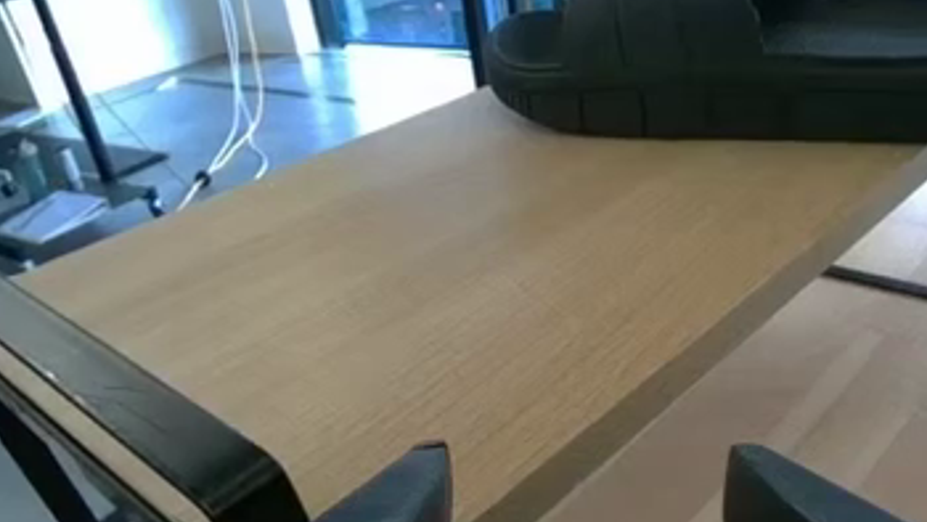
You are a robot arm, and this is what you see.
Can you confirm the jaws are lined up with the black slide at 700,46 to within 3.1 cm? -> No.
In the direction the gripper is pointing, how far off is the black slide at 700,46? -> Around 19.8 cm.
